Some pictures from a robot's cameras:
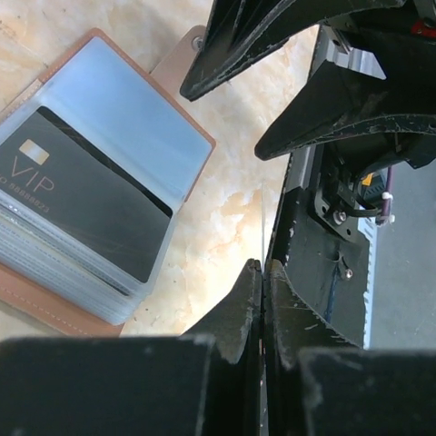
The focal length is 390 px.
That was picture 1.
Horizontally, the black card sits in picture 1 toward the left.
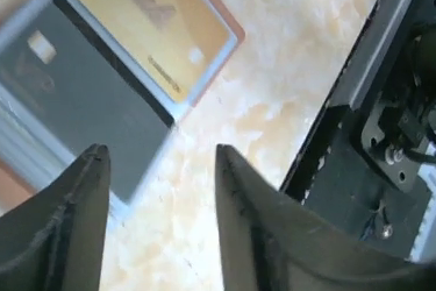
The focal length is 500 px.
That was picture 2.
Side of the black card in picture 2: left.
